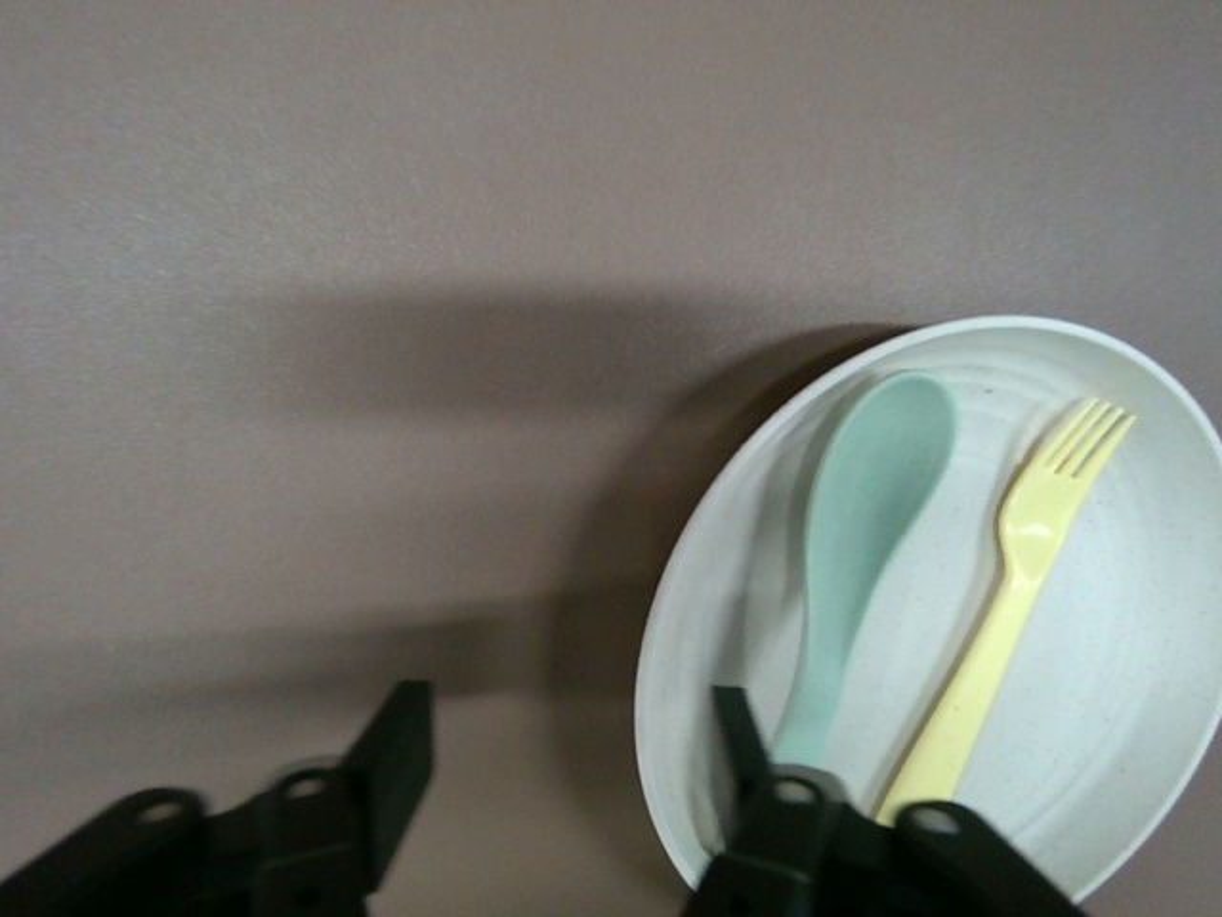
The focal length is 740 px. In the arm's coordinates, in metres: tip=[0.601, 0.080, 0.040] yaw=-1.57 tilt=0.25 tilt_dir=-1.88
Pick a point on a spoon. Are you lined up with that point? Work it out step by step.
Spoon: pixel (884, 459)
Spot straight below the gripper: (541, 660)
Gap right in the image: about 0.094 m
Gap up in the image: about 0.056 m
Image right, in the arm's axes = (cos(yaw), sin(yaw)) = (cos(-1.57), sin(-1.57)) = (0.001, -1.000)
Image up, in the arm's axes = (-sin(yaw), cos(yaw)) = (1.000, 0.001)
Move = gap right * image right + gap up * image up = 0.094 * (0.001, -1.000) + 0.056 * (1.000, 0.001) = (0.056, -0.094) m
New position = tip + move = (0.601, 0.080) + (0.056, -0.094) = (0.657, -0.014) m
Length of the move = sqrt(0.056^2 + (-0.094)^2) = 0.109 m
Lined up (within 0.02 m)? 0.109 >= 0.02, so no
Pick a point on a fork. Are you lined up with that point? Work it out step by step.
Fork: pixel (1045, 491)
Spot straight below the gripper: (541, 660)
Gap right in the image: about 0.157 m
Gap up in the image: about 0.041 m
Image right, in the arm's axes = (cos(yaw), sin(yaw)) = (cos(-1.57), sin(-1.57)) = (0.001, -1.000)
Image up, in the arm's axes = (-sin(yaw), cos(yaw)) = (1.000, 0.001)
Move = gap right * image right + gap up * image up = 0.157 * (0.001, -1.000) + 0.041 * (1.000, 0.001) = (0.041, -0.157) m
New position = tip + move = (0.601, 0.080) + (0.041, -0.157) = (0.642, -0.077) m
Length of the move = sqrt(0.041^2 + (-0.157)^2) = 0.162 m
Lined up (within 0.02 m)? 0.162 >= 0.02, so no
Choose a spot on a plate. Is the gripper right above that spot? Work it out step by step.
Plate: pixel (1096, 734)
Spot straight below the gripper: (541, 660)
Gap right in the image: about 0.189 m
Gap up in the image: about -0.047 m
Image right, in the arm's axes = (cos(yaw), sin(yaw)) = (cos(-1.57), sin(-1.57)) = (0.001, -1.000)
Image up, in the arm's axes = (-sin(yaw), cos(yaw)) = (1.000, 0.001)
Move = gap right * image right + gap up * image up = 0.189 * (0.001, -1.000) + (-0.047) * (1.000, 0.001) = (-0.047, -0.189) m
New position = tip + move = (0.601, 0.080) + (-0.047, -0.189) = (0.554, -0.109) m
Length of the move = sqrt((-0.047)^2 + (-0.189)^2) = 0.195 m
Lined up (within 0.02 m)? 0.195 >= 0.02, so no
